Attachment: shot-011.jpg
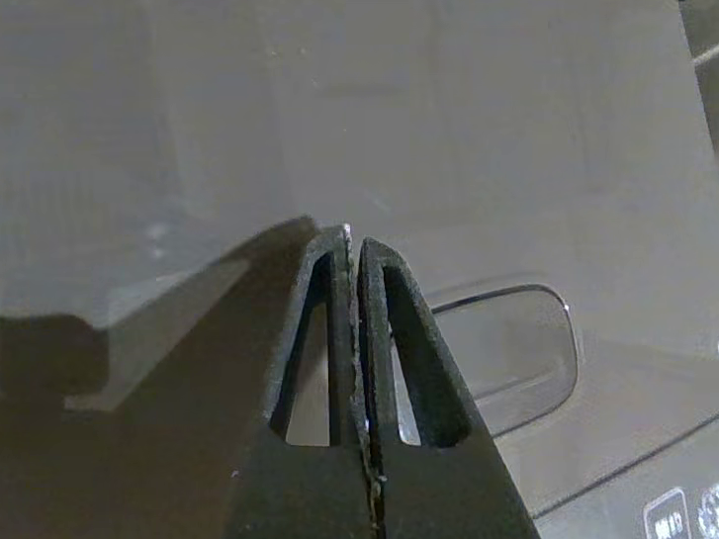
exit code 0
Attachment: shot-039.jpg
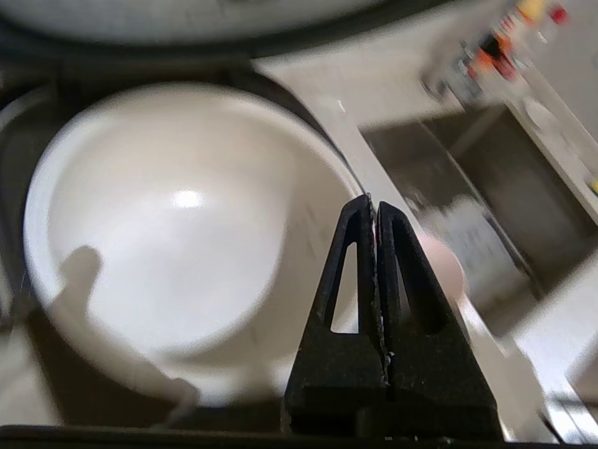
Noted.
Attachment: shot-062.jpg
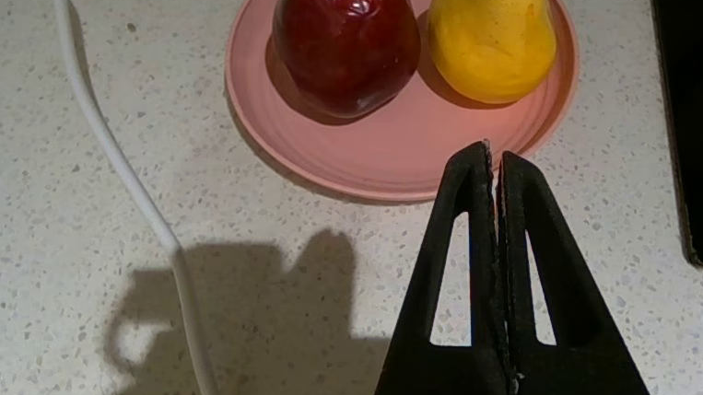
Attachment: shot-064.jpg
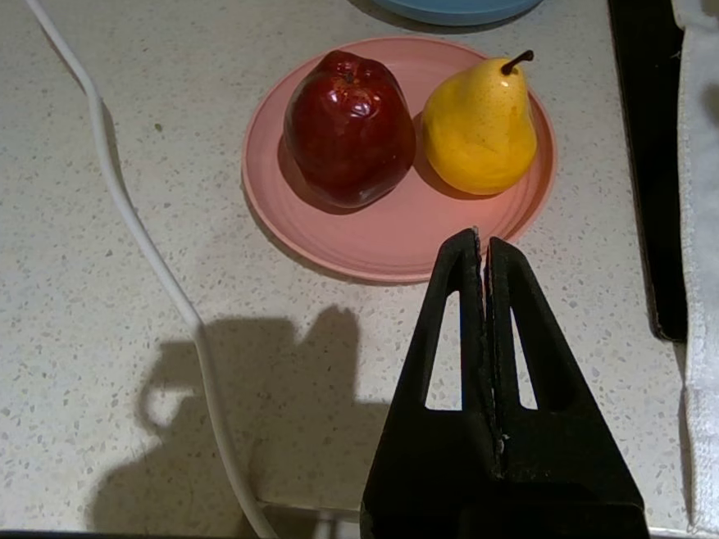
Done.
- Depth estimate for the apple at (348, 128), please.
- 27.8 centimeters
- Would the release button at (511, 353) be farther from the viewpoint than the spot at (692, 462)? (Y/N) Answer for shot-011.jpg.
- N
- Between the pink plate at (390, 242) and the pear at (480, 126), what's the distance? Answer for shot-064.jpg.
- 8.6 centimeters
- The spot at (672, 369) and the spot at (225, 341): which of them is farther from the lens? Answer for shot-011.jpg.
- The spot at (672, 369)
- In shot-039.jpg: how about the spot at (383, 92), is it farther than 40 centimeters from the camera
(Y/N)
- Y
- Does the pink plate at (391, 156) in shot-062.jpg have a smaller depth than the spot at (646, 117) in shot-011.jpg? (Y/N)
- N
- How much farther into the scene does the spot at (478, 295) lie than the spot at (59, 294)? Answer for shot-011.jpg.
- 5.3 centimeters
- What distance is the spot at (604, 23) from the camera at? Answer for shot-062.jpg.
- 37.0 centimeters
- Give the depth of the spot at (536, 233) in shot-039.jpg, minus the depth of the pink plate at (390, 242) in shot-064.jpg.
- 65.2 centimeters
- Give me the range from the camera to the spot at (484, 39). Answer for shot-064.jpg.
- 41.8 centimeters
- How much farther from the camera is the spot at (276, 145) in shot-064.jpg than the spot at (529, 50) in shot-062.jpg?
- 6.4 centimeters
